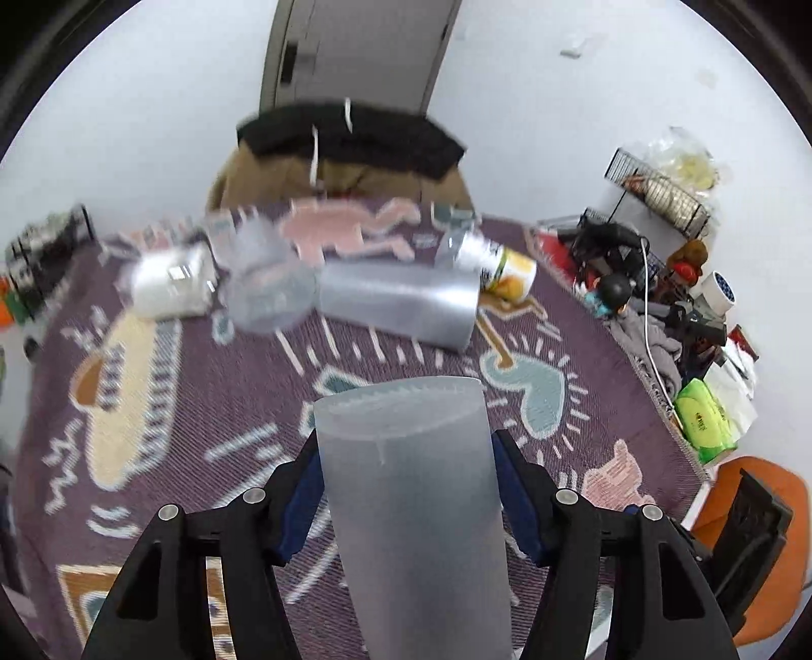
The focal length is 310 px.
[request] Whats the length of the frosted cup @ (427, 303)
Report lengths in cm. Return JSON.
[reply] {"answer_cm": 14.8}
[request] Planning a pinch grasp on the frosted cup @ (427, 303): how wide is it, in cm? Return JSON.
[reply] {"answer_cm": 6.9}
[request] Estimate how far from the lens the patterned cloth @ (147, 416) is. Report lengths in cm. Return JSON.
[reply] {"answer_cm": 19.8}
